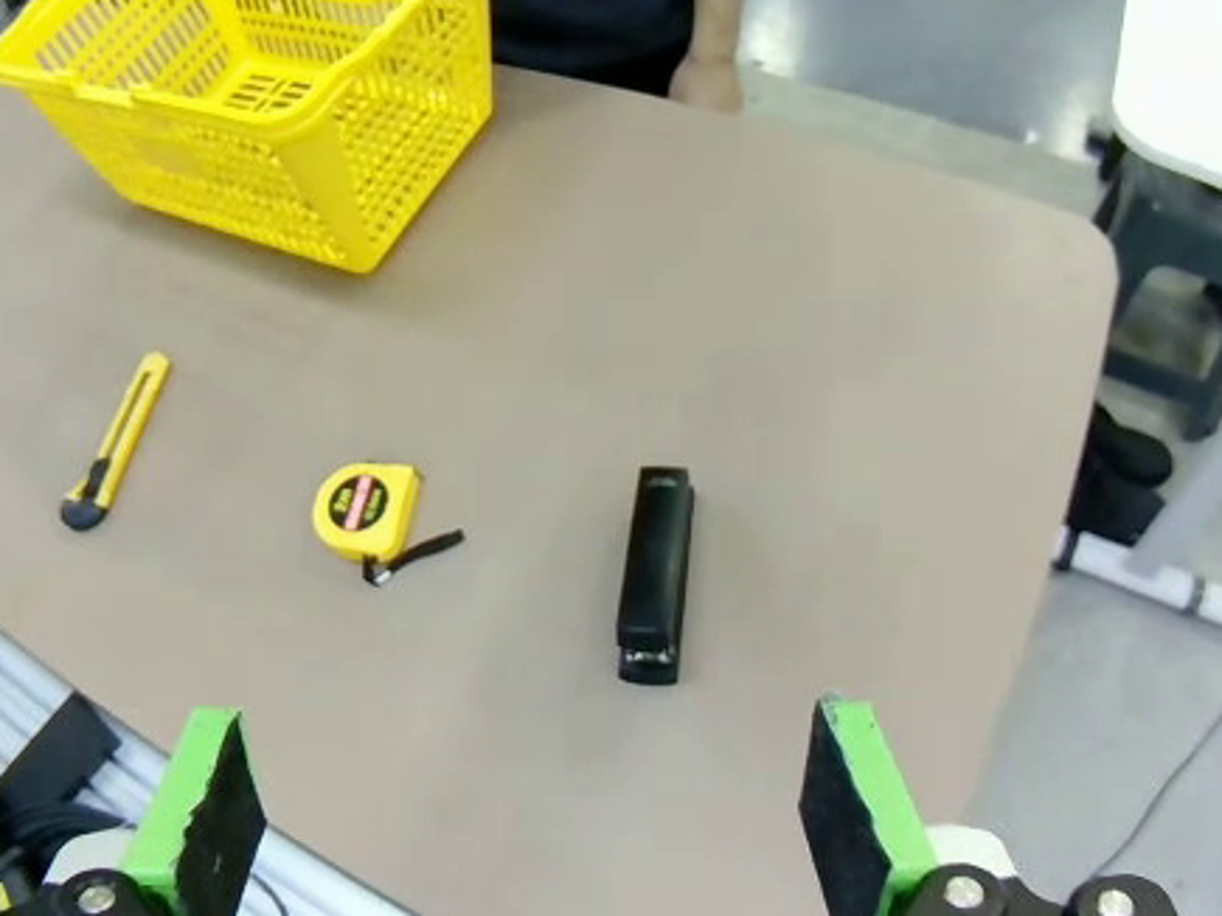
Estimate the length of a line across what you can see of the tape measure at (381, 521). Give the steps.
Actual size ≈ 7.2 cm
Endpoints: (342, 466), (409, 560)
Size in the image = √((409 - 342)² + (560 - 466)²) = 115 px
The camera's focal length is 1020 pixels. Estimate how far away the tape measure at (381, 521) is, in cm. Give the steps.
Distance from the camera = focal length · actual size / size in the image = 1020 · 7.2 / 115 = 63.9 cm
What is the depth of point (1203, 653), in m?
1.301
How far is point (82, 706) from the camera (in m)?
0.745
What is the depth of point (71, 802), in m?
0.699
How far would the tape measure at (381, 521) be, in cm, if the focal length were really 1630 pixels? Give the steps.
Distance from the camera = focal length · actual size / size in the image = 1630 · 7.2 / 115 = 102.1 cm
